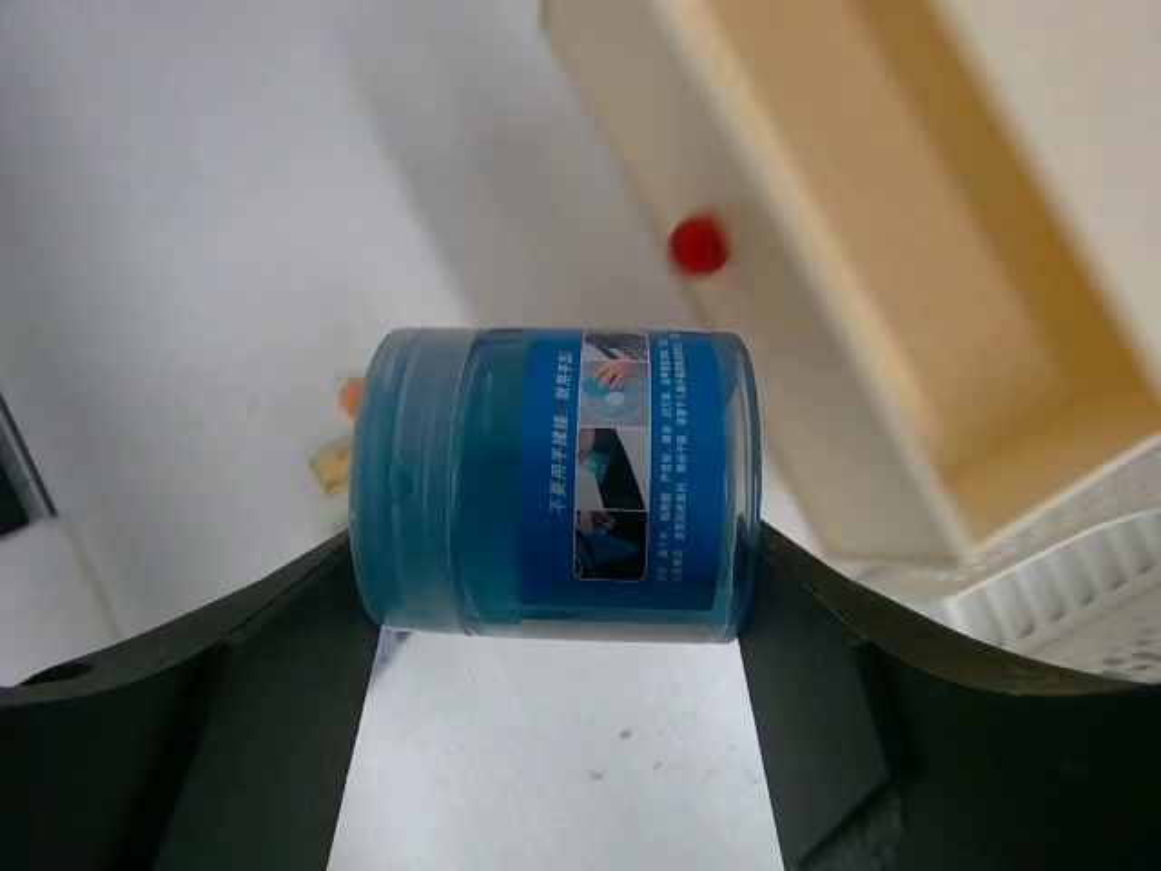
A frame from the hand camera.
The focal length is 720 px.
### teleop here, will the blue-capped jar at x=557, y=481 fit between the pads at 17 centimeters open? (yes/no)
Yes.

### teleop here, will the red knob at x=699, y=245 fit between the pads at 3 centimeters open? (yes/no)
Yes.

